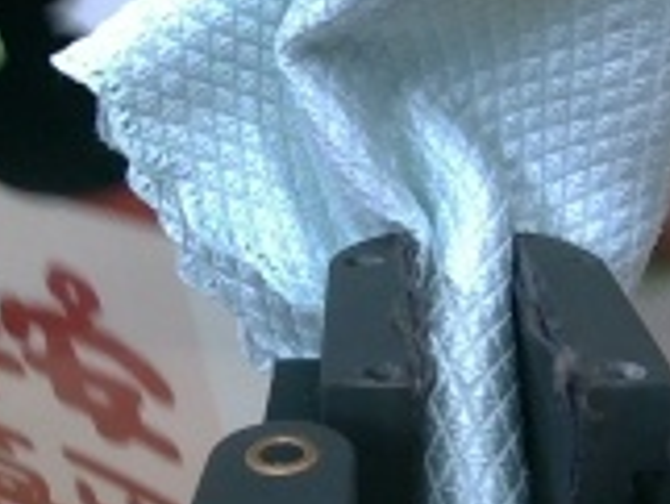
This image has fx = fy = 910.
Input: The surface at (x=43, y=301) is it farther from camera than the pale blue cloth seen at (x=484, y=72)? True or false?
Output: true
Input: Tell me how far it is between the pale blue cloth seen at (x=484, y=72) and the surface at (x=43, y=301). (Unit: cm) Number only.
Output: 14.3
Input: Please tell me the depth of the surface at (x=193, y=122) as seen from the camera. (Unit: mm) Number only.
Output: 103
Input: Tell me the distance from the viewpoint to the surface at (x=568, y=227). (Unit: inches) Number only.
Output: 3.9
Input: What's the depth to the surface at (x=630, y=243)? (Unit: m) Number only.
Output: 0.097
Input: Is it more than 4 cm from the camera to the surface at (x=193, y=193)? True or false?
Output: true
